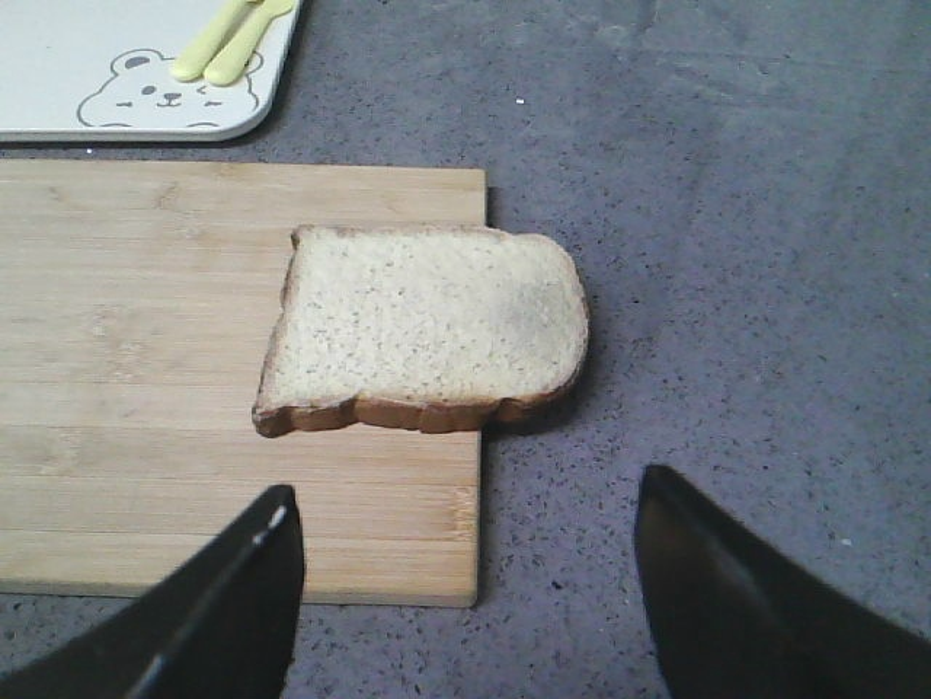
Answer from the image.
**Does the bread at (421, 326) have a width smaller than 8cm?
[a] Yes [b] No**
[b]

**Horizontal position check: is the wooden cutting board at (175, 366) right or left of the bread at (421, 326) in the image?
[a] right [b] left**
[b]

